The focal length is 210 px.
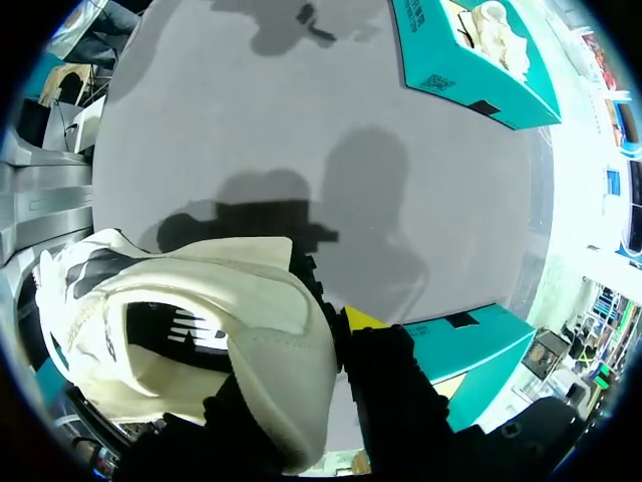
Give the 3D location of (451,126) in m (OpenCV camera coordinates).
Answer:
(0.211, -0.175, 0.277)

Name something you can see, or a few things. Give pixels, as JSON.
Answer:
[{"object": "sneaker", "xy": [242, 320]}]

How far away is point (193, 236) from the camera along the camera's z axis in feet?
0.91

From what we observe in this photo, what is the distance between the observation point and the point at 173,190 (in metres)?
0.26

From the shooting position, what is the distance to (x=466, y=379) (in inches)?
14.85

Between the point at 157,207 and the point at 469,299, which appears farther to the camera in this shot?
the point at 469,299

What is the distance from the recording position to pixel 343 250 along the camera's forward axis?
299mm

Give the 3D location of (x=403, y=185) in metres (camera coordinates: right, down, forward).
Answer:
(0.114, -0.067, 0.290)

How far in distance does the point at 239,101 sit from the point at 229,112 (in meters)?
0.02

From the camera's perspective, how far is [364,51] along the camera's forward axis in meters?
0.24

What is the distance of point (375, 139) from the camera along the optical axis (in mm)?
274

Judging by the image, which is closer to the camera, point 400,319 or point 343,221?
point 343,221

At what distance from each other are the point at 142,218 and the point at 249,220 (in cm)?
20.4

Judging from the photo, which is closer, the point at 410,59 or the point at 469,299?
the point at 410,59

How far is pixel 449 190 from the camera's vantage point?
29.6 cm

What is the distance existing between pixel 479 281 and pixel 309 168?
0.38 metres

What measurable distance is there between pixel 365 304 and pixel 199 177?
0.32 metres

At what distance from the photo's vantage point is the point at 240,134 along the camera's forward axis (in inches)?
10.12
